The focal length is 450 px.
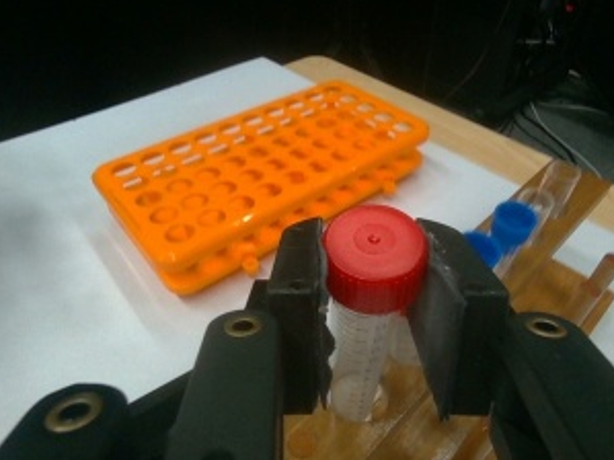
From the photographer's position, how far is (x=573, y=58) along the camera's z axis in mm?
1834

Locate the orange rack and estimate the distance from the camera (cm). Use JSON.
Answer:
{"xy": [263, 173], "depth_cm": 32.1}

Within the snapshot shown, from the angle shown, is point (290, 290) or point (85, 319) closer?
point (290, 290)

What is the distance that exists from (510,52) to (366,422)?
1573 mm

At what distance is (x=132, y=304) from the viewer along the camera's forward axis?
0.30 meters

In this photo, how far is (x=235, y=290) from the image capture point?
305 millimetres

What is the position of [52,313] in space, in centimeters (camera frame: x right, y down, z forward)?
(-16.5, 5.4, 29.5)

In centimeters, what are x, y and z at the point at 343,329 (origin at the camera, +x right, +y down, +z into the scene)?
(0.8, 2.2, 9.9)

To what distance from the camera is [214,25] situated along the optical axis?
1182 mm

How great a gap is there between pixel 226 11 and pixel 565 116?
1.36 metres

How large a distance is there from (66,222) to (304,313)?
0.35m

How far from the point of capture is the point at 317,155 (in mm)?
337

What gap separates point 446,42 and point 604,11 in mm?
711

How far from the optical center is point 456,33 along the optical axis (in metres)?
1.42

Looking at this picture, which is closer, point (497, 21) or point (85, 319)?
point (85, 319)

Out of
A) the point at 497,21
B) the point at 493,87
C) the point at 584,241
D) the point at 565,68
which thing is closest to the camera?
the point at 584,241

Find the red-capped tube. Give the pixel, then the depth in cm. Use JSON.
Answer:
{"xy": [372, 296], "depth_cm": 8.7}

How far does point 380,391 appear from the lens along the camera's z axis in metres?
0.16

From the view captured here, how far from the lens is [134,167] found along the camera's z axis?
337 mm
